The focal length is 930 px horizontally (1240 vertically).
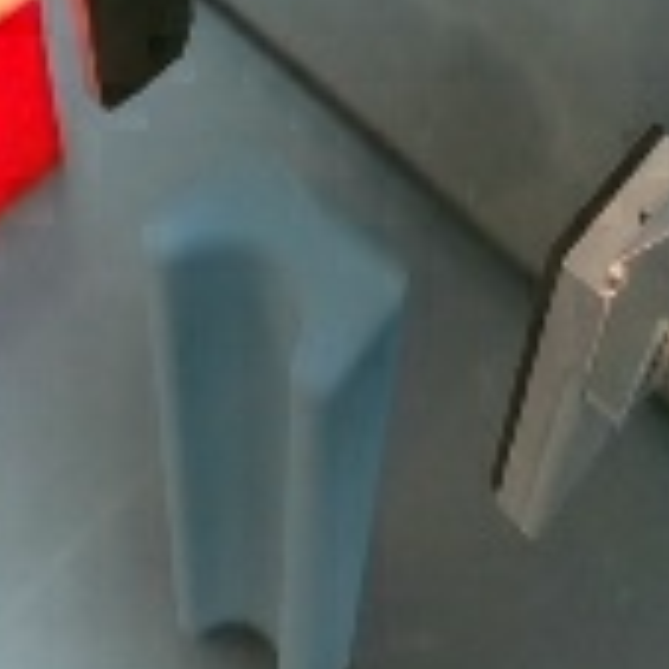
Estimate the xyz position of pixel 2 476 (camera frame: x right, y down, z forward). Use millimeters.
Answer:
(-89, 29, 241)

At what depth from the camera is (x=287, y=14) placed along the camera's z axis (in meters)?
0.325

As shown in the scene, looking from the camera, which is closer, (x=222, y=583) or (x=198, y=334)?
(x=198, y=334)

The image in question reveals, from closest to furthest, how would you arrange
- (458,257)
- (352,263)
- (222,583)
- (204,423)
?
(352,263)
(204,423)
(222,583)
(458,257)

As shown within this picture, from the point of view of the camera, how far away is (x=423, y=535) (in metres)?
0.243

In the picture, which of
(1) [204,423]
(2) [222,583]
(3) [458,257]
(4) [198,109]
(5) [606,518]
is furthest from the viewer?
(4) [198,109]

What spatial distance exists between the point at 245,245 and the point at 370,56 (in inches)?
6.71

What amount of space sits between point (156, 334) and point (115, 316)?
0.117m

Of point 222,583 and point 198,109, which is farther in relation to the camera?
point 198,109

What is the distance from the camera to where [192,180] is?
30.1 cm

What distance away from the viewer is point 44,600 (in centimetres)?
22.4

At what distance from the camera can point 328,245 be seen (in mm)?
150

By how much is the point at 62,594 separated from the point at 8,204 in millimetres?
109

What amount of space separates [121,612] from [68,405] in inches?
2.06

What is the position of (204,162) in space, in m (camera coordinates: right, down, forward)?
(-0.043, -0.042, 0.306)

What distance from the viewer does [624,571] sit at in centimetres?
24.2

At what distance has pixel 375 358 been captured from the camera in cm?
14.6

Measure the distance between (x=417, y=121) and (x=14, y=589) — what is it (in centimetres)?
16.4

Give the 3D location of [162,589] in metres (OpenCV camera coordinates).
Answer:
(-0.043, 0.048, 0.228)

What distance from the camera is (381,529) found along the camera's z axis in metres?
0.242

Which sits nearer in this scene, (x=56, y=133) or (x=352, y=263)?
(x=352, y=263)

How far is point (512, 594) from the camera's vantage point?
236 millimetres

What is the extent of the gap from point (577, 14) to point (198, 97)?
12.6cm
